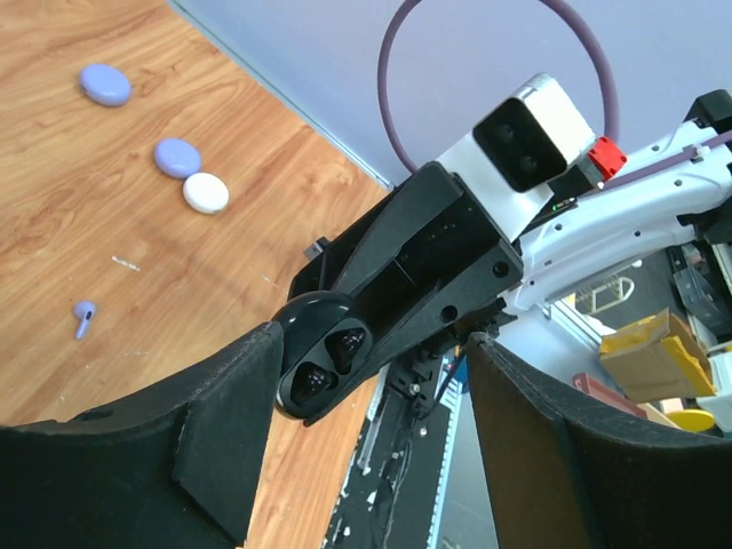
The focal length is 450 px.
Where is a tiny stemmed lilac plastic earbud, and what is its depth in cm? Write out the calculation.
Pixel: (85, 309)
Opposite edges: (85, 301), (85, 333)
Apparent size = 333 - 301 = 32 px
Physical size ≈ 2.7 cm
Distance = focal length × physical size / apparent size = 450 × 2.7 / 32 = 38.0 cm
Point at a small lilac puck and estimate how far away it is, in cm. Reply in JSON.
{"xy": [105, 85], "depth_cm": 48.0}
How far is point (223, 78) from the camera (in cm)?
62.8
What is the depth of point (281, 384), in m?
0.163
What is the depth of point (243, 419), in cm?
10.6
